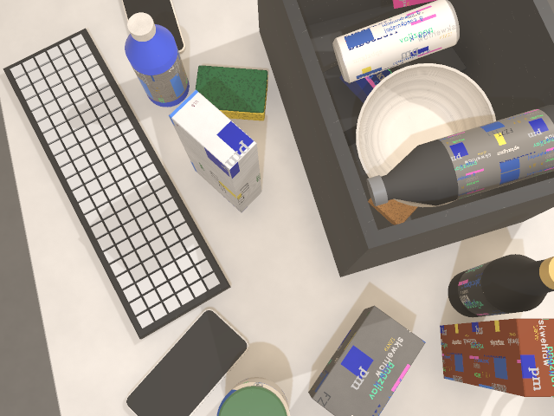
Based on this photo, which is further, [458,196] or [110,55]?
[110,55]

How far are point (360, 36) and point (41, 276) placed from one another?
50.1 centimetres

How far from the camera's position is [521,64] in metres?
0.586

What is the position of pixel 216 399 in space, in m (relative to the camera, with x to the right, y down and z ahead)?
(-0.075, 0.238, 0.649)

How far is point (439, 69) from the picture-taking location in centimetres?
56.3

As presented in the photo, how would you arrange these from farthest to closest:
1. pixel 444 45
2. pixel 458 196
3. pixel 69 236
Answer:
pixel 69 236 → pixel 444 45 → pixel 458 196

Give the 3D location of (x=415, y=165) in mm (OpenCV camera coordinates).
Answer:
(137, -41, 516)

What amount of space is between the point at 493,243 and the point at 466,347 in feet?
0.589

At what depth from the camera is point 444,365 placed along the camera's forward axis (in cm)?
65.2

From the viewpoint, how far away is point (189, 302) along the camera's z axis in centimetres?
66.4

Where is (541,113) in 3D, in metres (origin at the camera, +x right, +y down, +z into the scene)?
(0.258, -0.092, 0.510)

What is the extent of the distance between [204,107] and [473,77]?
376mm

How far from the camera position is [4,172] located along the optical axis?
58.86 inches

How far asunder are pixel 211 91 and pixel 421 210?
32.8 cm

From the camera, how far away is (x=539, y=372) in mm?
445

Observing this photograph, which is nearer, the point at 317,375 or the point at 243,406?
the point at 243,406

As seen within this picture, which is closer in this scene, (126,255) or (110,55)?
(126,255)

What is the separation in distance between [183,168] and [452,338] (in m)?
0.411

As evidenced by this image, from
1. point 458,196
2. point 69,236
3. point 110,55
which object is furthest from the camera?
point 110,55

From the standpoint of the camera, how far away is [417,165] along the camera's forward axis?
51.5 cm

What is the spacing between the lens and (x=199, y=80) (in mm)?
720

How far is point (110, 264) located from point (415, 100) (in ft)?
1.404

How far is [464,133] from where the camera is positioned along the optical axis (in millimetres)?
523
